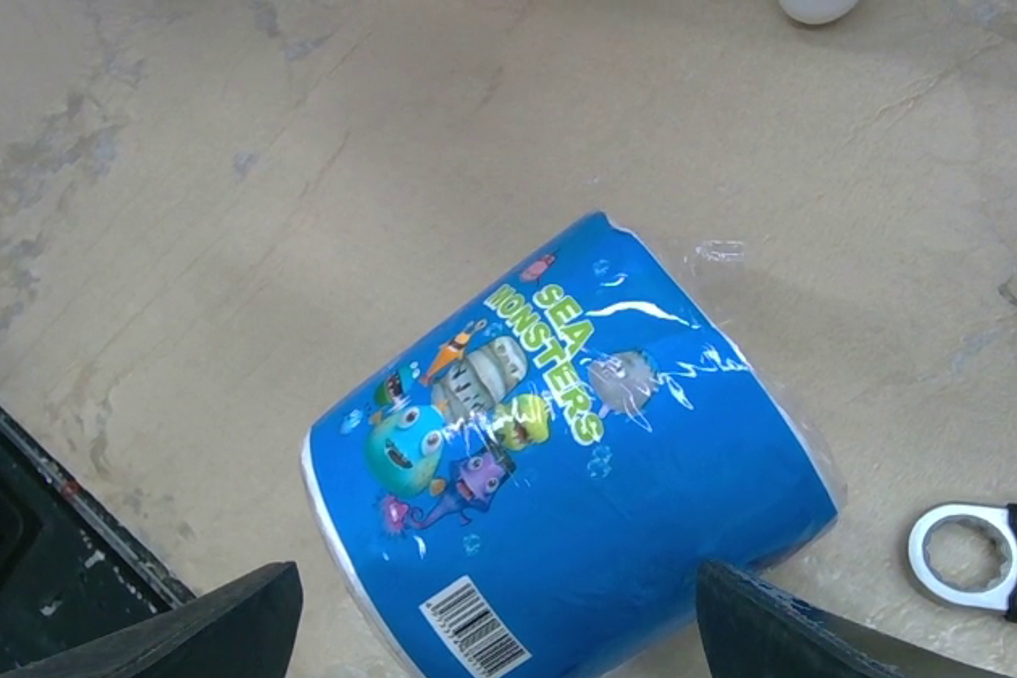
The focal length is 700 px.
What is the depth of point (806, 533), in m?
0.159
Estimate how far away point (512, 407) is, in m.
0.158
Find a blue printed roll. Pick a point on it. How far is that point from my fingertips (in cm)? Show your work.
Where the fingertips would meet: pixel (492, 569), depth ~ 14.6 cm
Blue printed roll: pixel (564, 452), depth ~ 15.3 cm
Forward = object depth - fingertip depth = 15.3 - 14.6 = 0.7 cm
Right of the fingertips ~ 1.6 cm
Down from the fingertips ~ -2.4 cm
Total distance = sqrt(forward**2 + right**2 + down**2) = sqrt(0.7**2 + 1.6**2 + (-2.4)**2) = 3.0 cm
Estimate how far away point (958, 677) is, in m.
0.079
